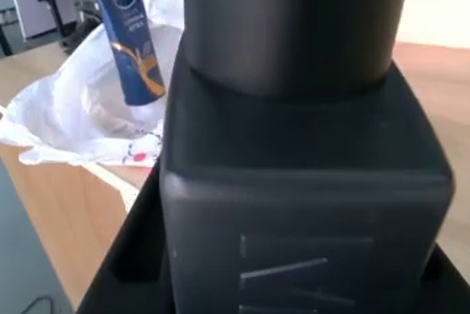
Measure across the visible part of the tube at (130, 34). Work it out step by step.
True size: about 5.0 cm
Edge pixels: (110, 40), (149, 30)
Size in pixels = sqrt((149 - 110)^2 + (40 - 30)^2) = 40 px
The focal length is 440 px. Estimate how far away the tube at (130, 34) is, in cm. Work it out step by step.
Distance = focal length * true size / size in pixels = 440 * 5.0 / 40 = 55.0 cm
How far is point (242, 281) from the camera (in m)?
0.062
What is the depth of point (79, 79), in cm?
57.6
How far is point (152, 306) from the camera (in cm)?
7.3
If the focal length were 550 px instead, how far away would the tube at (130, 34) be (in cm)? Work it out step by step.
Distance = focal length * true size / size in pixels = 550 * 5.0 / 40 = 68.8 cm
